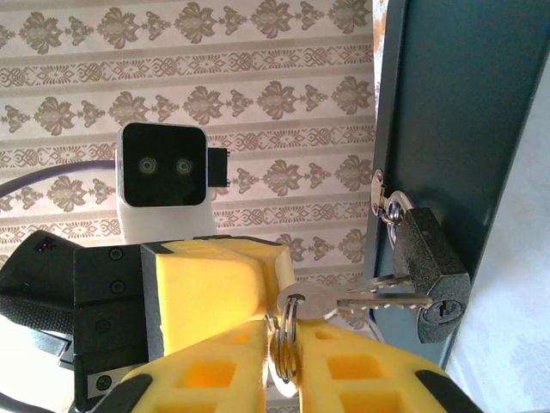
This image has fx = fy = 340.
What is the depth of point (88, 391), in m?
0.136
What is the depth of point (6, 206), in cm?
63.2
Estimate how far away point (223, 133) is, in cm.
61.7
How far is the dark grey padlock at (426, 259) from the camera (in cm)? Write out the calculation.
Actual size ≈ 3.7 cm
Opposite edges: (409, 210), (452, 330)
Size in pixels = sqrt((452 - 409)^2 + (330 - 210)^2) = 127 px
Distance = focal length * actual size / size in pixels = 340 * 3.7 / 127 = 9.9 cm
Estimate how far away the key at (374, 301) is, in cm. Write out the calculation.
Actual size ≈ 4.2 cm
Opposite edges: (278, 301), (430, 301)
Size in pixels = 430 - 278 = 152 px
Distance = focal length * actual size / size in pixels = 340 * 4.2 / 152 = 9.4 cm
